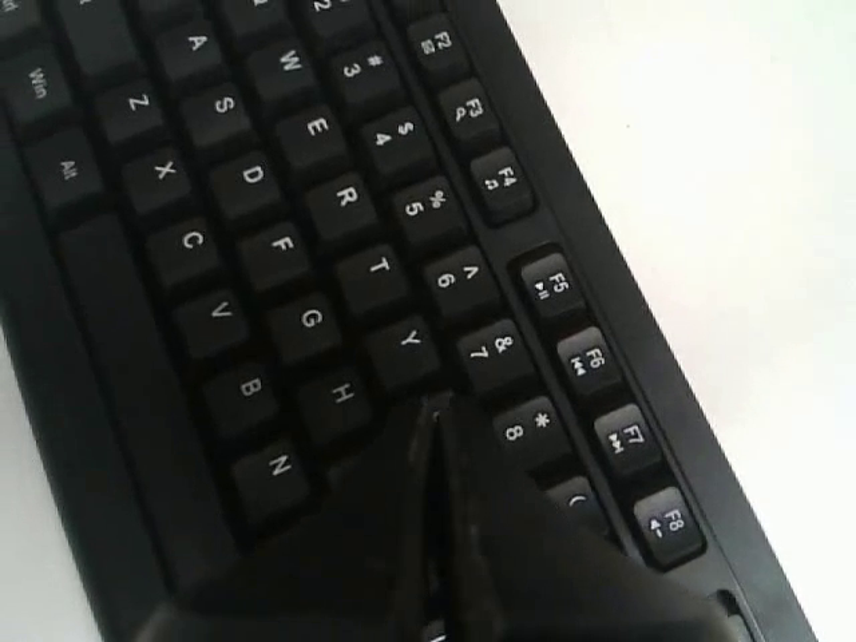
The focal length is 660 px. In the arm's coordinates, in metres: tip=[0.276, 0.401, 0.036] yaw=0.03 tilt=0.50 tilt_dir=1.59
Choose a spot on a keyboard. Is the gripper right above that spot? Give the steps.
Keyboard: pixel (292, 217)
Where the gripper would land: (431, 464)
Error right in the picture ≈ -0.034 m
Error up in the picture ≈ 0.056 m
Picture right, in the arm's axes = (cos(yaw), sin(yaw)) = (cos(0.03), sin(0.03)) = (1.000, 0.030)
Picture up, in the arm's axes = (-sin(yaw), cos(yaw)) = (-0.030, 1.000)
Move = error right · picture right + error up · picture up = -0.034 · (1.000, 0.030) + 0.056 · (-0.030, 1.000) = (-0.036, 0.055) m
Goal = tip + move = (0.276, 0.401) + (-0.036, 0.055) = (0.240, 0.456) m
Distance to move = √((-0.036)² + 0.055²) = 0.066 m
Lined up (within 0.02 m)? 0.066 ≥ 0.02, so no
